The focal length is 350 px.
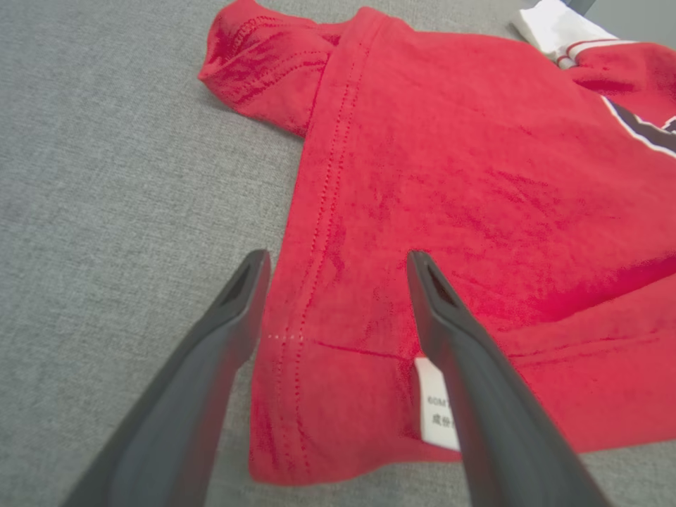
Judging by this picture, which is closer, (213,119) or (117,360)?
(117,360)

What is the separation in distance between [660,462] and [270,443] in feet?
0.485

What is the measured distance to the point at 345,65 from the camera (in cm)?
15.0

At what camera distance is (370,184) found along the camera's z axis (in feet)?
0.462

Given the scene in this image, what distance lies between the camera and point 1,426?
0.318 ft

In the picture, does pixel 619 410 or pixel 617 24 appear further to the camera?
pixel 617 24

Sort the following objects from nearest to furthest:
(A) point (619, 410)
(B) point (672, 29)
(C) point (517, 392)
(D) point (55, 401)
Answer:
(C) point (517, 392), (D) point (55, 401), (A) point (619, 410), (B) point (672, 29)

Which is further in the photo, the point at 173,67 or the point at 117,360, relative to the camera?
the point at 173,67

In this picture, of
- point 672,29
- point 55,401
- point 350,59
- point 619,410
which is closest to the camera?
point 55,401

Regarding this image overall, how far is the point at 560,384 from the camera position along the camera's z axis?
126 millimetres

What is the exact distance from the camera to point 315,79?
14.7cm

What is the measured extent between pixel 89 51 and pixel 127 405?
6.27 inches

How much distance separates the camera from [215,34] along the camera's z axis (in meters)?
0.142

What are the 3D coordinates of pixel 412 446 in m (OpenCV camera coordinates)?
(0.022, 0.057, 0.104)

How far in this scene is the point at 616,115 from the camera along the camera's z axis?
170 millimetres

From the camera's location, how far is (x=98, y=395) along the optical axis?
104 millimetres

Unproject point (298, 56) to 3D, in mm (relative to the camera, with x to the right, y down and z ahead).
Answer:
(-17, -84, 144)

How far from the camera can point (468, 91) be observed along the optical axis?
0.534 ft

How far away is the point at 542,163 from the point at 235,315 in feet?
0.484

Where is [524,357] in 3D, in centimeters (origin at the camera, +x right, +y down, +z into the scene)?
(6.6, 3.7, 12.4)

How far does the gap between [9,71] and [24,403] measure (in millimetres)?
144

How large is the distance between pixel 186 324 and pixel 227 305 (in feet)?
0.138
